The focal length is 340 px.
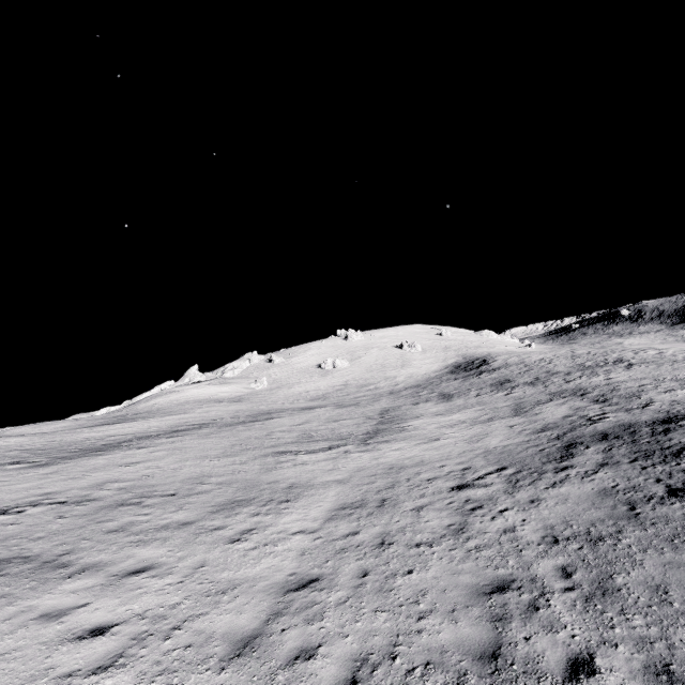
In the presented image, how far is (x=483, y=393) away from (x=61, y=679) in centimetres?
3501

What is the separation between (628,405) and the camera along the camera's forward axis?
64.7 ft

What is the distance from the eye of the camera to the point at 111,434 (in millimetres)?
31672

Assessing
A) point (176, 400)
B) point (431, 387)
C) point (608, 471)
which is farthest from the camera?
point (176, 400)

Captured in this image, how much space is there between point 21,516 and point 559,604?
1640cm

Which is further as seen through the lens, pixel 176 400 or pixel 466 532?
pixel 176 400

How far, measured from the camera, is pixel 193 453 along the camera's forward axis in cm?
2036

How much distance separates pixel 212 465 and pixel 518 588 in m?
15.0

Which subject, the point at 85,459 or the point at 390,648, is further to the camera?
the point at 85,459

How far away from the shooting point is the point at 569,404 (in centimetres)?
2281

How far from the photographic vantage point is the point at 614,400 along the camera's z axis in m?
21.3

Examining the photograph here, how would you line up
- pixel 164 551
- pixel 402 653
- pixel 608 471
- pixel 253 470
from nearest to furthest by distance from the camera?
pixel 402 653 < pixel 164 551 < pixel 608 471 < pixel 253 470

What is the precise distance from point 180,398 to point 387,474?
58574 millimetres

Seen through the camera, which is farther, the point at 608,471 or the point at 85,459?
the point at 85,459

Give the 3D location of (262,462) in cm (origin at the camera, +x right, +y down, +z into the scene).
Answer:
(-410, 619, 1759)

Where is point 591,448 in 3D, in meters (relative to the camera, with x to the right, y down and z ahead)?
(10.04, 4.30, 13.82)

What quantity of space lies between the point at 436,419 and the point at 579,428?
392 inches

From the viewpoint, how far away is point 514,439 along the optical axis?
56.5 feet

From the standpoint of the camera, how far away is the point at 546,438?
1642 cm

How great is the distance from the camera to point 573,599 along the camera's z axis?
6133mm

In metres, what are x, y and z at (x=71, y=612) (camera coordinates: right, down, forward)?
(-5.62, 5.60, 7.10)

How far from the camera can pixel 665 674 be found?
14.9 ft

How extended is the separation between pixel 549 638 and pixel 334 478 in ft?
32.7
